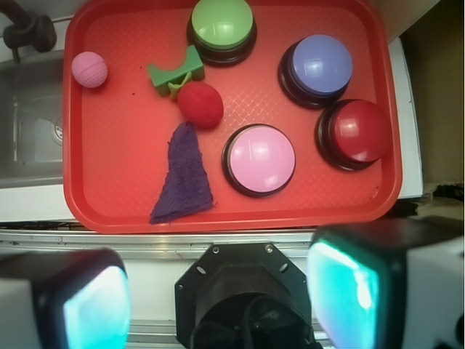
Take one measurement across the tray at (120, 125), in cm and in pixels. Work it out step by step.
Physical size ≈ 41.3 cm
Edge pixels: (64, 116), (396, 116)
Size in pixels = 396 − 64 = 332 px
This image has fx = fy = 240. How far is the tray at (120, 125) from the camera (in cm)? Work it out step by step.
Distance from the camera = focal length × physical size / size in pixels = 240 × 41.3 / 332 = 29.9 cm
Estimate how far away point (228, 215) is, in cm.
29.0
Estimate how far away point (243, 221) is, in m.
0.284
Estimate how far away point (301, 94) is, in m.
0.286
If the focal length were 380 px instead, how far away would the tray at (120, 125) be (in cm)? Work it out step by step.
Distance from the camera = focal length × physical size / size in pixels = 380 × 41.3 / 332 = 47.3 cm
